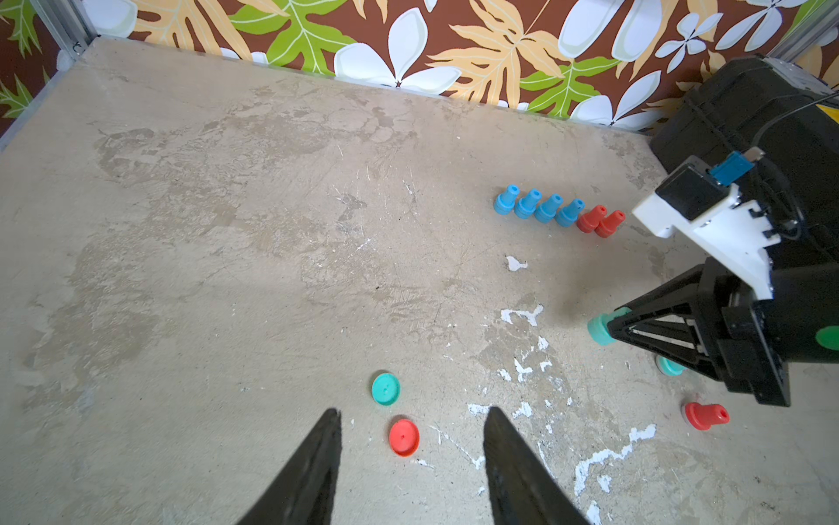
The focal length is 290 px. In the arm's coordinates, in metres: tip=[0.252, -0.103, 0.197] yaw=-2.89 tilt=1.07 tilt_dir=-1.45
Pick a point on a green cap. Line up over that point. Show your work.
Green cap: pixel (385, 388)
Spot straight below the gripper: (361, 451)
Error right in the picture ~ 0.017 m
Error up in the picture ~ 0.046 m
Picture right, in the arm's axes = (cos(yaw), sin(yaw)) = (cos(-2.89), sin(-2.89)) = (-0.969, -0.249)
Picture up, in the arm's axes = (-sin(yaw), cos(yaw)) = (0.249, -0.969)
Move = error right * picture right + error up * picture up = 0.017 * (-0.969, -0.249) + 0.046 * (0.249, -0.969) = (-0.005, -0.049) m
New position = tip + move = (0.252, -0.103) + (-0.005, -0.049) = (0.247, -0.152) m
Distance to move = sqrt((-0.005)**2 + (-0.049)**2) = 0.049 m
Lined up before the move (within 0.02 m)? 0.049 >= 0.02, so no
